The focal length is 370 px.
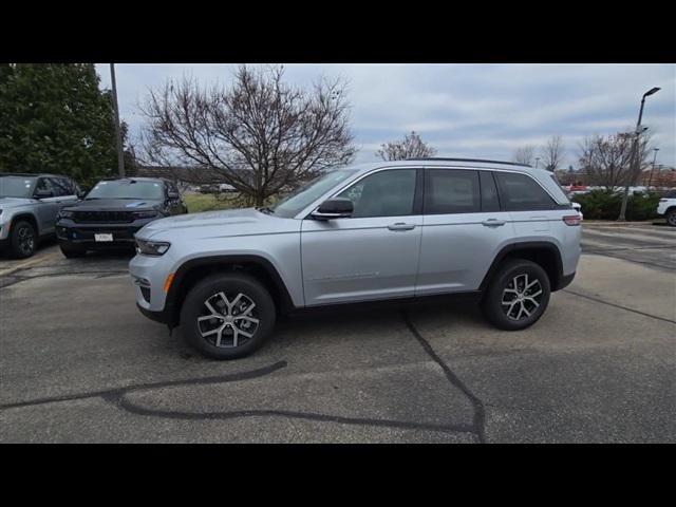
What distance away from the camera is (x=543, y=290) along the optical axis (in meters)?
4.04

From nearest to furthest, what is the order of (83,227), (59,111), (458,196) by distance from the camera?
(458,196)
(83,227)
(59,111)

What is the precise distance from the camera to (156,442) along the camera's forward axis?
224cm

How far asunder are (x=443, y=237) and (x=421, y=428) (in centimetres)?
184

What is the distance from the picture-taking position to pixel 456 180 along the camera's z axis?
3777mm

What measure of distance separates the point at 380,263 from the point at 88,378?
2.65 meters

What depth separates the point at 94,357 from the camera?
10.9 ft

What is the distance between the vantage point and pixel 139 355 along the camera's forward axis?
337cm

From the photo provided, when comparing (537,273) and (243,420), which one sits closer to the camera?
(243,420)

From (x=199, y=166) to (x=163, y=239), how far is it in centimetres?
1102

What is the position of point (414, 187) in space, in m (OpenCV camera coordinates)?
(0.76, -0.66, 3.65)

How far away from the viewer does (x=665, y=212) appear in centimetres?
1596

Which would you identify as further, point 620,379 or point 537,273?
point 537,273

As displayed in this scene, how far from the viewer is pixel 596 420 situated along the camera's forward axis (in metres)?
2.46

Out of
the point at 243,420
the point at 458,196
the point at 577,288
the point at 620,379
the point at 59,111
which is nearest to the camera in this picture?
the point at 243,420

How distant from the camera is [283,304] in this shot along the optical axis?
3348mm

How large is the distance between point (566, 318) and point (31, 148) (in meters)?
19.9

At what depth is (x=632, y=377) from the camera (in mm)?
3047

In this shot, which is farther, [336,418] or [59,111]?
[59,111]

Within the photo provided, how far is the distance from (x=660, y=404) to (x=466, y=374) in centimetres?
134

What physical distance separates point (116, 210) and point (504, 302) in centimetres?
658

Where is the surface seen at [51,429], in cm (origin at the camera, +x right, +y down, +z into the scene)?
(-182, 112, 233)

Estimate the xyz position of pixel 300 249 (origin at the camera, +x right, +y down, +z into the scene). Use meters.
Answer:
(-0.33, -0.03, 3.24)
